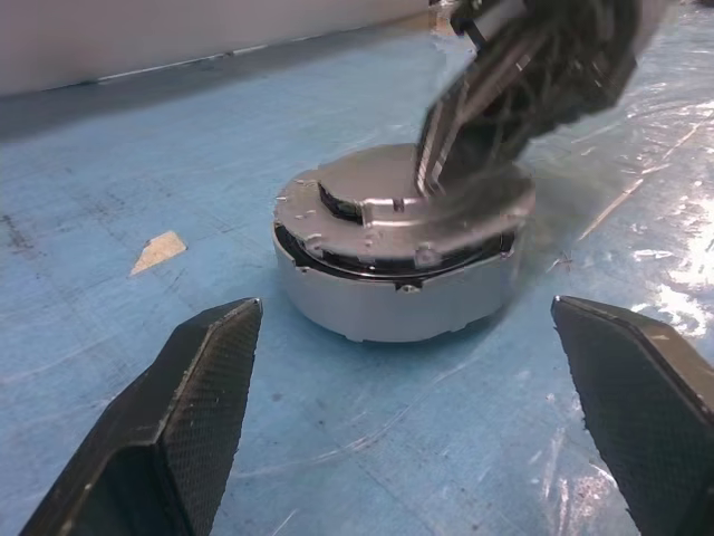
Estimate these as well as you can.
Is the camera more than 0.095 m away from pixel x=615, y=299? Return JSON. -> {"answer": true}
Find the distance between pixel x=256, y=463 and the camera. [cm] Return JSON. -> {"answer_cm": 12.4}
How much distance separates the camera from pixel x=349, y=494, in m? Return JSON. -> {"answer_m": 0.116}
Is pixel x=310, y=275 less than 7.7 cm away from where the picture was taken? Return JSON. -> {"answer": false}
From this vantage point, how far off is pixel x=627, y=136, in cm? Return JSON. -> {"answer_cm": 30.0}
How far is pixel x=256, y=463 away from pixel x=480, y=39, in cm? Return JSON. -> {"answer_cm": 15.1}
